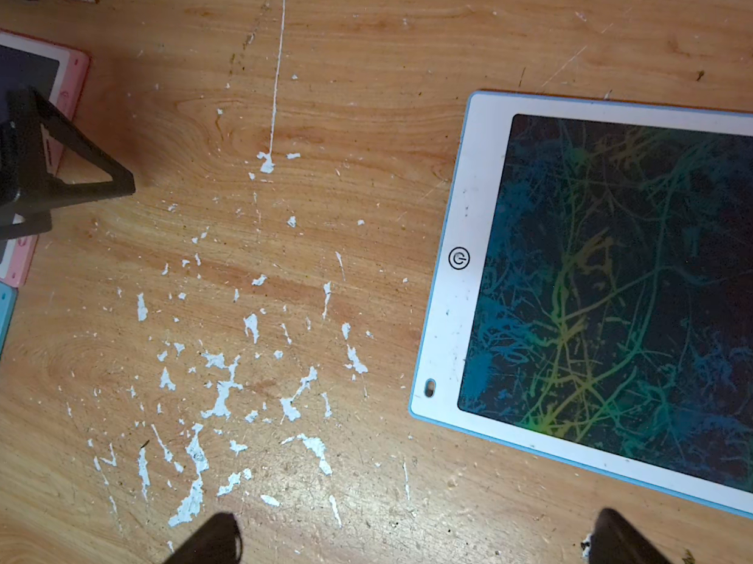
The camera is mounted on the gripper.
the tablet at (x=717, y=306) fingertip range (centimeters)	20.0
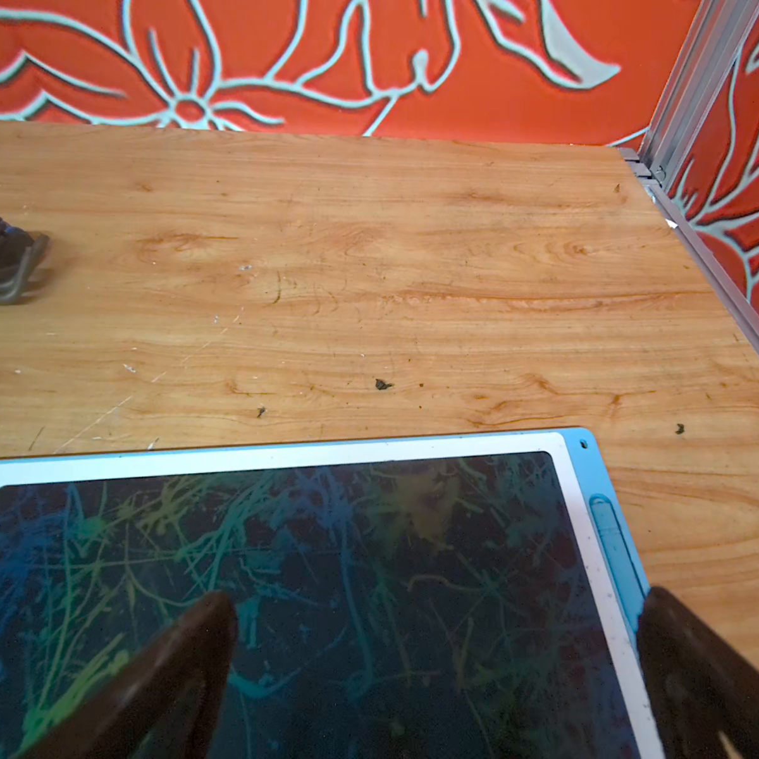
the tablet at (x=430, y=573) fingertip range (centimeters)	7.2
